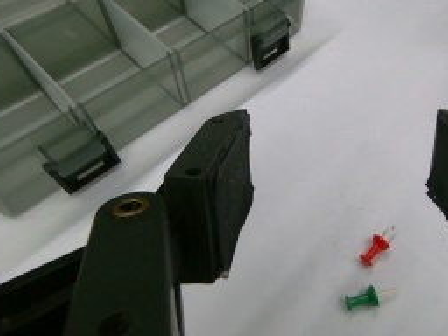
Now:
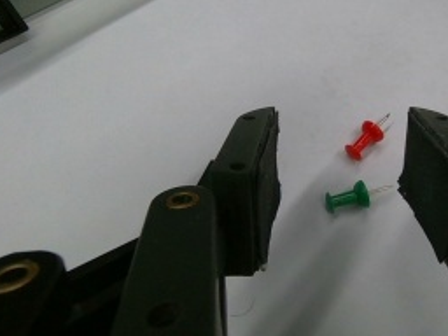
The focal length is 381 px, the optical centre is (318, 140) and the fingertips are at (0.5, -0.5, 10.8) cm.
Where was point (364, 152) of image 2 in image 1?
[374, 260]
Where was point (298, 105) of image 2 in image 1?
[321, 216]
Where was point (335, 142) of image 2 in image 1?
[351, 251]
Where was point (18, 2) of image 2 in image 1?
[112, 140]
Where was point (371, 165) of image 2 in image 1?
[380, 270]
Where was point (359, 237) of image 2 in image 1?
[371, 330]
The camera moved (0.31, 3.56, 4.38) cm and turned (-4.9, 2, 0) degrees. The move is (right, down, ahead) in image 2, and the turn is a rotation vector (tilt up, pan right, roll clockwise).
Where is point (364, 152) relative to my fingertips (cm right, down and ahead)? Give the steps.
In image 1: (374, 260)
Lens distortion: small
Corrected for the turn = (374, 260) rotated by (4.9, -2, 0) degrees = (359, 225)
Shift in y = 225 − 152 = 73 px
Pixels from centre = 225 − 140 = 85 px
Depth = (focal length × move down − pixels from centre × move ahead) ÷ shift = (381 × 3.56 − 85 × 4.38) ÷ 73 = (1356.36 − 372.3) ÷ 73 = 984.06 ÷ 73 = 13.5 cm
Right of the camera = (x − centre x) × depth ÷ focal length = (364 − 318) × 13.5 ÷ 381 = 1.6 cm
Down from the camera = (y − centre y) × depth ÷ focal length = (152 − 140) × 13.5 ÷ 381 = 0.4 cm
From the fingertips = (right, down, depth) − fingertips = (1.6, 0.4, 13.5) − (0.5, -0.5, 10.8) = (1.1, 0.9, 2.7) cm
Between the fingers? no
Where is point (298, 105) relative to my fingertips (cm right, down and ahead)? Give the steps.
In image 1: (321, 216)
Lens distortion: small
Corrected for the turn = (321, 216) rotated by (4.9, -2, 0) degrees = (308, 183)
Shift in y = 183 − 105 = 78 px
Pixels from centre = 183 − 140 = 43 px
Depth = (focal length × move down − pixels from centre × move ahead) ÷ shift = (381 × 3.56 − 43 × 4.38) ÷ 78 = (1356.36 − 188.34) ÷ 78 = 1168.02 ÷ 78 = 15.0 cm
Right of the camera = (x − centre x) × depth ÷ focal length = (298 − 318) × 15.0 ÷ 381 = -0.8 cm
Down from the camera = (y − centre y) × depth ÷ focal length = (105 − 140) × 15.0 ÷ 381 = -1.4 cm
From the fingertips = (right, down, depth) − fingertips = (-0.8, -1.4, 15.0) − (0.5, -0.5, 10.8) = (-1.3, -0.9, 4.2) cm
Between the fingers? no
